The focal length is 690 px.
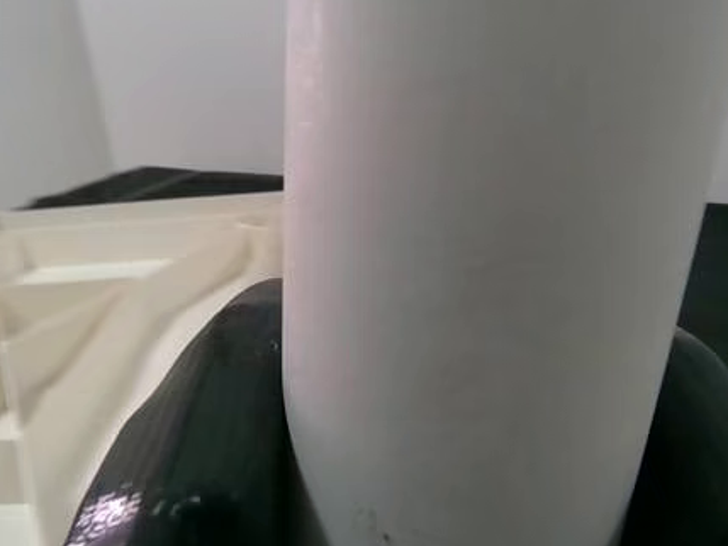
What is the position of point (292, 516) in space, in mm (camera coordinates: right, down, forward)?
(-7, 23, 67)

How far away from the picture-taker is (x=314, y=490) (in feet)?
0.21

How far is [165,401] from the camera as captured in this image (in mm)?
63

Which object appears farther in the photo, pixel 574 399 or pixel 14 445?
pixel 14 445

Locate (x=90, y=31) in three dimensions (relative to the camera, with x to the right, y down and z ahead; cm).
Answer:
(-33.8, -29.9, 84.0)

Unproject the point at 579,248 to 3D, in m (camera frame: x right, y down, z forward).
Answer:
(0.017, -0.002, 0.053)

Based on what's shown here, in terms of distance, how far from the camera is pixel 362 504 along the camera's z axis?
0.198 ft

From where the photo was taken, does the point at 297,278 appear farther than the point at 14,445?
No

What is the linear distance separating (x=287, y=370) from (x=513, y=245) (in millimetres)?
25

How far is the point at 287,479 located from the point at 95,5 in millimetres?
894

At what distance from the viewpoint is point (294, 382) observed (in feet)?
0.21

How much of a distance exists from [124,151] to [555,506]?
900 mm

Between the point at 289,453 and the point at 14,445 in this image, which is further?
the point at 14,445

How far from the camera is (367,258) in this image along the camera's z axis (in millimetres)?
56

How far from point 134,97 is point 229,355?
857 millimetres

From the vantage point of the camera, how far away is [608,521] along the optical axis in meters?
0.06

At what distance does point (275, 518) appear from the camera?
62 millimetres

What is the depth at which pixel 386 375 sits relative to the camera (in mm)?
56

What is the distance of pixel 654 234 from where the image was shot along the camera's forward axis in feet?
0.18

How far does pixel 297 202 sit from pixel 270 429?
20 millimetres
